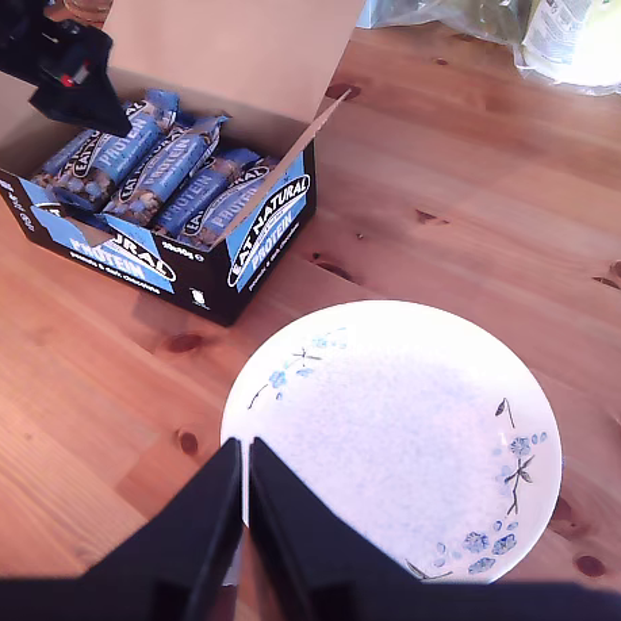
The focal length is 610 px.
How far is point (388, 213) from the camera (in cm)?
51.5
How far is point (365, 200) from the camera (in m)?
0.526
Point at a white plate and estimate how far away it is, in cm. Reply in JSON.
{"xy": [413, 422], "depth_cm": 39.3}
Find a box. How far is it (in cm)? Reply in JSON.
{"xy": [248, 60], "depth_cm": 48.4}
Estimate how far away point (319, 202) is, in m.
0.535
